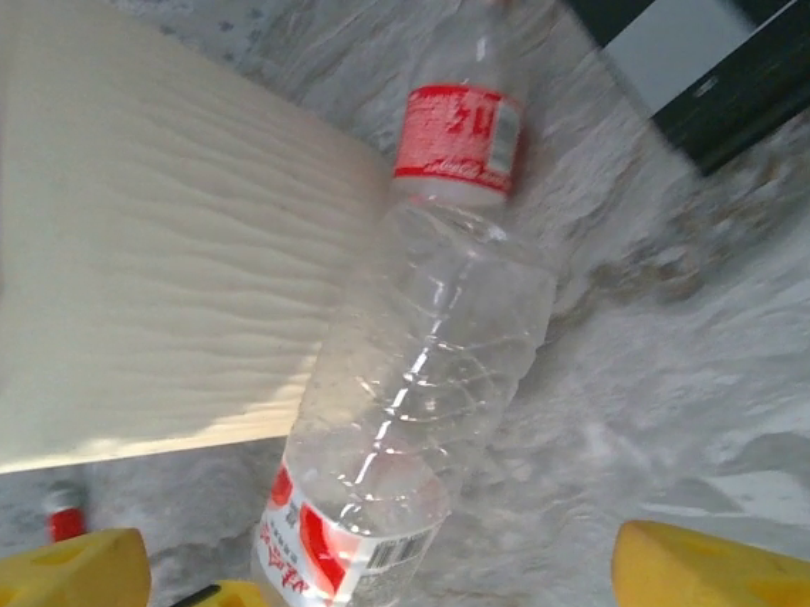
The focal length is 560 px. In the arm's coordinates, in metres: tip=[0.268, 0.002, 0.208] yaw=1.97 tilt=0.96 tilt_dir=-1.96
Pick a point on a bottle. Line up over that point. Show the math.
Bottle: at (461, 142)
Where the gripper would land: (718, 479)
Gap right in the picture: about -0.077 m
Gap up in the picture: about 0.160 m
Picture right, in the arm's axes = (cos(yaw), sin(yaw)) = (cos(1.97), sin(1.97)) = (-0.389, 0.921)
Picture up, in the arm's axes = (-sin(yaw), cos(yaw)) = (-0.921, -0.389)
Move = gap right * picture right + gap up * picture up = -0.077 * (-0.389, 0.921) + 0.160 * (-0.921, -0.389) = (-0.117, -0.133) m
New position = tip + move = (0.268, 0.002) + (-0.117, -0.133) = (0.151, -0.131) m
Length of the move = sqrt((-0.117)^2 + (-0.133)^2) = 0.177 m
Already lined up (within 0.02 m)? 0.177 >= 0.02, so no
